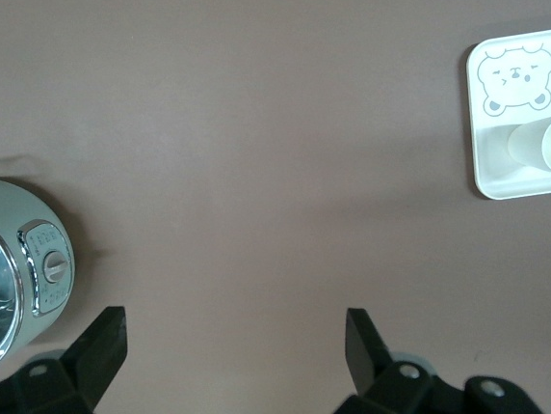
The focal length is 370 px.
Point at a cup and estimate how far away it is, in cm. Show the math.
Pixel: (537, 141)
Opposite edges: (536, 121), (536, 167)
Size in the image = 167 - 121 = 46 px
Physical size ~ 6.4 cm
Depth = focal length * physical size / size in the image = 370 * 6.4 / 46 = 51.5 cm
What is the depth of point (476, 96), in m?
0.518
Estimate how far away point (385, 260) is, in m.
0.551
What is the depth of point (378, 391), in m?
0.099
